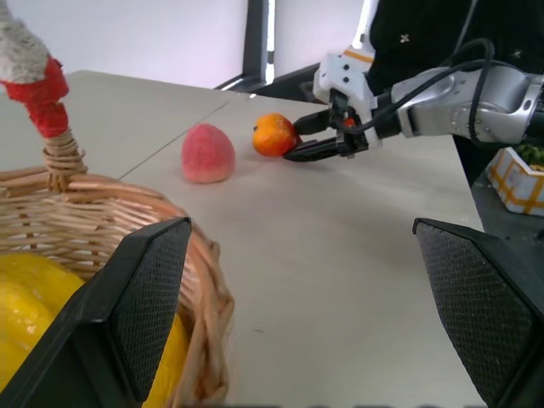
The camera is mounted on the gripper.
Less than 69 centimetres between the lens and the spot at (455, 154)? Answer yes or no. yes
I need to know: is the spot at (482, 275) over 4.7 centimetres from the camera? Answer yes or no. yes
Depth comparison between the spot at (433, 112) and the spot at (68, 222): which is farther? the spot at (433, 112)
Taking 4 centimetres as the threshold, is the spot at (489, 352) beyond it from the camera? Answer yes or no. yes
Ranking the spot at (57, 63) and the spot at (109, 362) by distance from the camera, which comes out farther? the spot at (57, 63)
